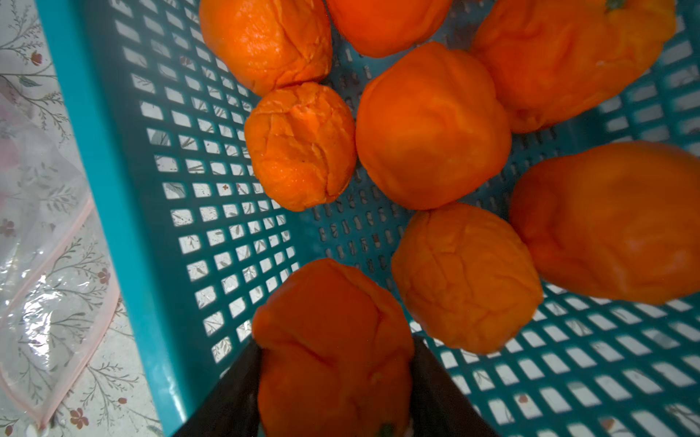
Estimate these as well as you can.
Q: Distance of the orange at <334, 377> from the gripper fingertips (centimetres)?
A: 2.7 cm.
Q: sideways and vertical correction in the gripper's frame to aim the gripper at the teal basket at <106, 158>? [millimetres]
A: 80 mm left, then 67 mm up.
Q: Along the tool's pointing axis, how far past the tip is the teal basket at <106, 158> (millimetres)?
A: 19 mm.
